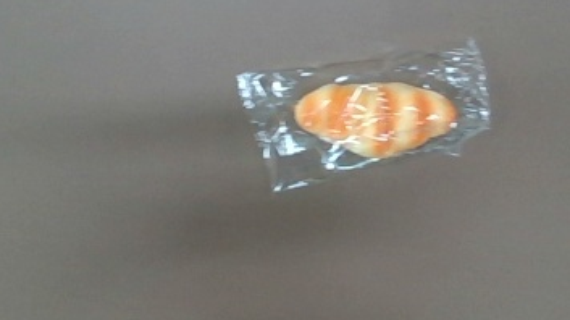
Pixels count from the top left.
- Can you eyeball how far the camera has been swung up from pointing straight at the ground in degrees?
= 15
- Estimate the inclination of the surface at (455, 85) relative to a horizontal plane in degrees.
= 19
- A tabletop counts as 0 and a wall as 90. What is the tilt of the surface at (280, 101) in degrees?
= 11
